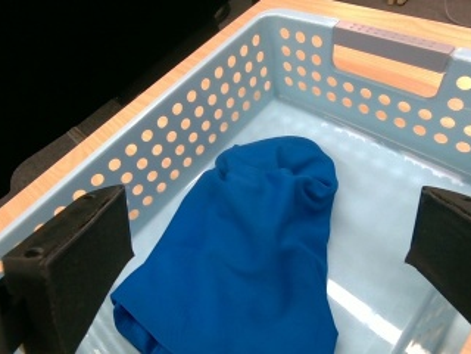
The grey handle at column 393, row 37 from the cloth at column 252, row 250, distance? Approximately 16.1 cm.
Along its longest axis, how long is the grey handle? Approximately 7.5 cm.
